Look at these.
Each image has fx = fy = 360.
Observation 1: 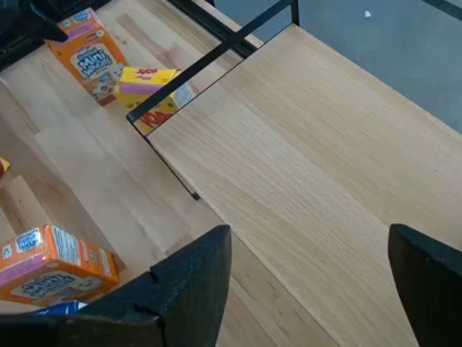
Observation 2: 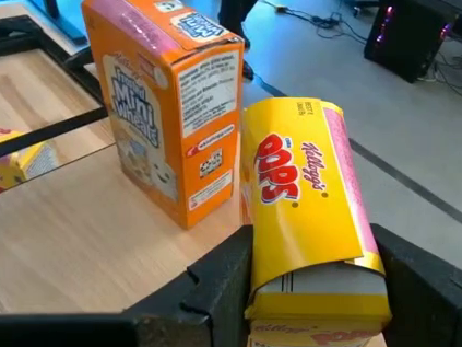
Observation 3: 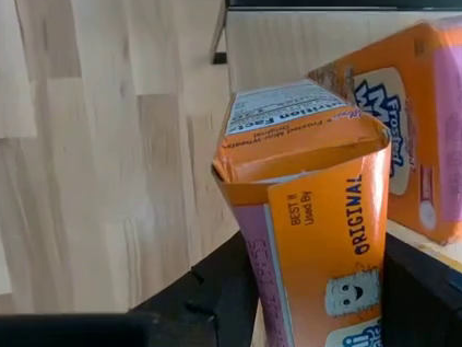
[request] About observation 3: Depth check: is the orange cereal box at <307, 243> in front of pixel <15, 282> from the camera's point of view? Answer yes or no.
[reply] Yes
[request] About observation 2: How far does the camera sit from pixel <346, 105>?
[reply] About 220.1 cm
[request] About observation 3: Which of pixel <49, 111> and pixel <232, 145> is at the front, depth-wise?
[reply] Pixel <232, 145>
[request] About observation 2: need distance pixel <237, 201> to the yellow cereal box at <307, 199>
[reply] About 16.7 cm
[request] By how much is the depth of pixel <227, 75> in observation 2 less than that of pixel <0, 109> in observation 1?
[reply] 45.8 cm
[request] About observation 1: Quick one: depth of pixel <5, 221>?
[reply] About 53.0 cm
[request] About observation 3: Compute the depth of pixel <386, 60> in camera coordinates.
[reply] About 12.8 cm
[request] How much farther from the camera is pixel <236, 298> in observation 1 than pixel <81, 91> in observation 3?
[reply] 6.4 cm
